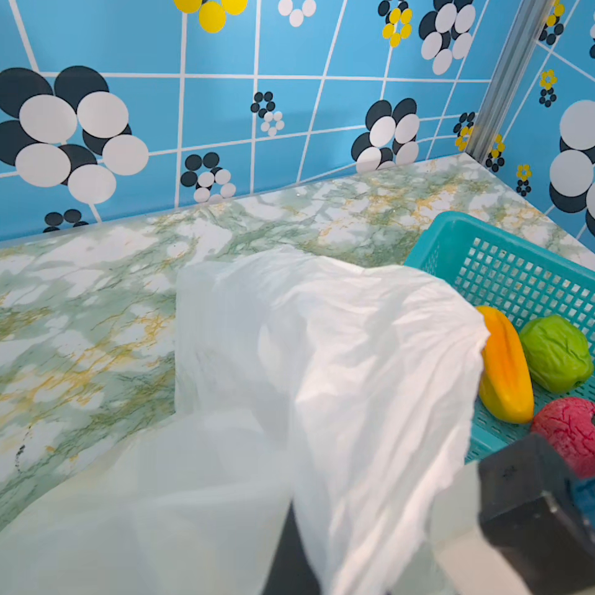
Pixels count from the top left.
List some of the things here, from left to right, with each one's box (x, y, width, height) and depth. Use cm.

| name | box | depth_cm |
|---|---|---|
| yellow mango | [478, 306, 56, 118] | 41.3 |
| green cabbage | [519, 315, 75, 79] | 42.9 |

